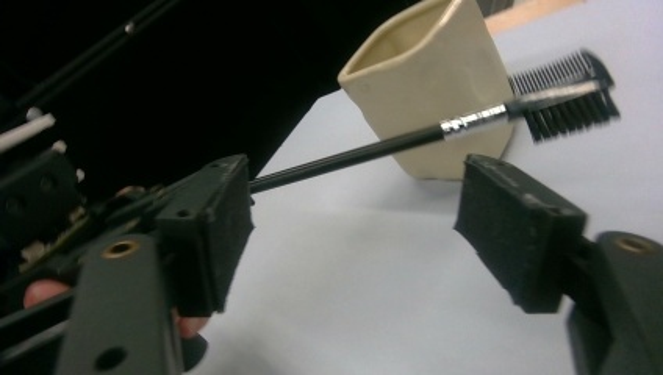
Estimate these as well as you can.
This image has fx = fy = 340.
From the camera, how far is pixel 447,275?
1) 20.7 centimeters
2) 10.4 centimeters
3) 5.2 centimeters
1
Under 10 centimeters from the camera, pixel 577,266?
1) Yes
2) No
1
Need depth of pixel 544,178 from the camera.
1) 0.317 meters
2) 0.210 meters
2
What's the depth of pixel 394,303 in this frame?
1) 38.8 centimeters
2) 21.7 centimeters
2
